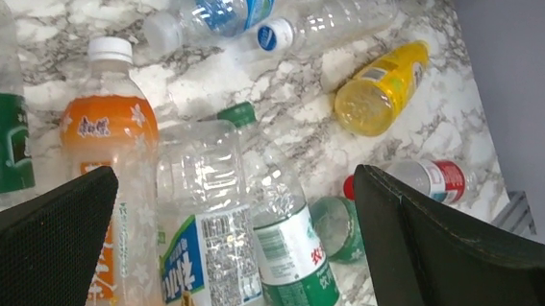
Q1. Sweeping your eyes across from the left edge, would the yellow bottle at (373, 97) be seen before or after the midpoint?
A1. after

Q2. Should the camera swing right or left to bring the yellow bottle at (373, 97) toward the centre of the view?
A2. right

